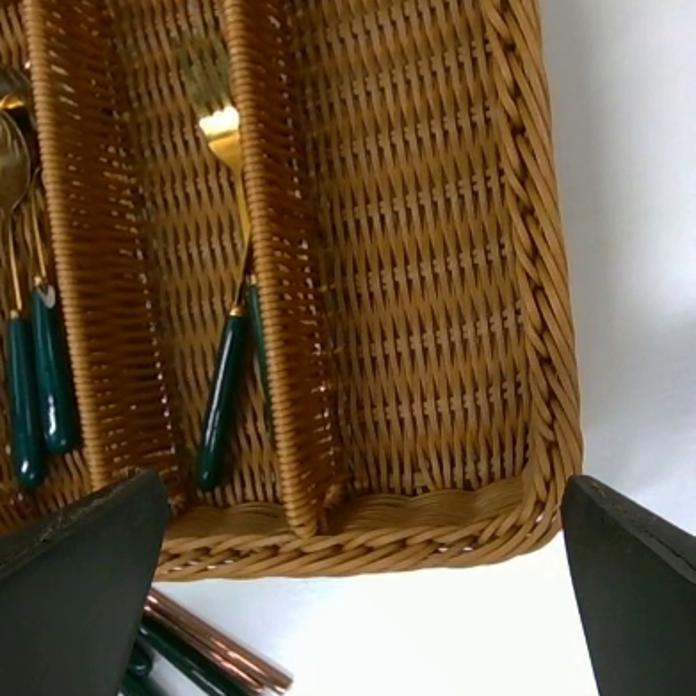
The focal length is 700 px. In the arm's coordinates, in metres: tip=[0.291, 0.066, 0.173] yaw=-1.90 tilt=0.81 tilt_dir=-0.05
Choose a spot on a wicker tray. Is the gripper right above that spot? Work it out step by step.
Wicker tray: at (420, 447)
Spot straight below the gripper: (479, 415)
Gap right in the image ≈ -0.025 m
Gap up in the image ≈ -0.015 m
Image right, in the arm's axes = (cos(yaw), sin(yaw)) = (cos(-1.90), sin(-1.90)) = (-0.323, -0.946)
Image up, in the arm's axes = (-sin(yaw), cos(yaw)) = (0.946, -0.323)
Move = gap right × image right + gap up × image up = -0.025 × (-0.323, -0.946) + (-0.015) × (0.946, -0.323) = (-0.006, 0.028) m
Goal = tip + move = (0.291, 0.066) + (-0.006, 0.028) = (0.285, 0.094) m
Length of the move = √((-0.006)² + 0.028²) = 0.029 m
Lined up (within 0.02 m)? 0.029 ≥ 0.02, so no
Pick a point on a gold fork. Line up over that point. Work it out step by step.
Gold fork: at (203, 56)
Spot straight below the gripper: (479, 415)
Gap right in the image ≈ -0.121 m
Gap up in the image ≈ 0.155 m
Image right, in the arm's axes = (cos(yaw), sin(yaw)) = (cos(-1.90), sin(-1.90)) = (-0.323, -0.946)
Image up, in the arm's axes = (-sin(yaw), cos(yaw)) = (0.946, -0.323)
Move = gap right × image right + gap up × image up = -0.121 × (-0.323, -0.946) + 0.155 × (0.946, -0.323) = (0.186, 0.064) m
Goal = tip + move = (0.291, 0.066) + (0.186, 0.064) = (0.477, 0.130) m
Length of the move = √(0.186² + 0.064²) = 0.197 m
Lined up to begin with (within 0.02 m)? 0.197 ≥ 0.02, so no
